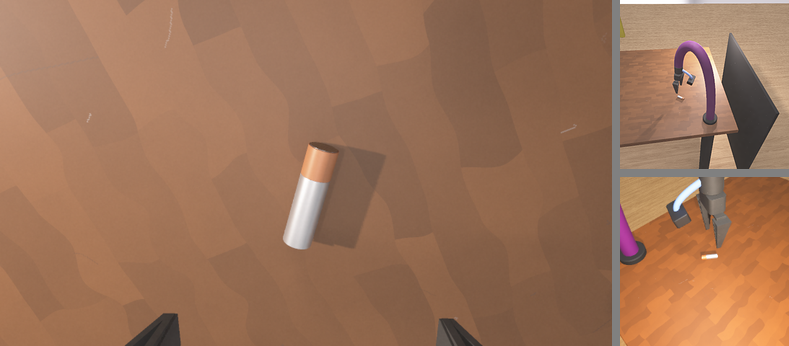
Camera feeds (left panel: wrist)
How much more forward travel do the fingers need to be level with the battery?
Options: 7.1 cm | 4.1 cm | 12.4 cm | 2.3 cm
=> 7.1 cm
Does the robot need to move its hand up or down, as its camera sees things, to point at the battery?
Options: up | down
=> up
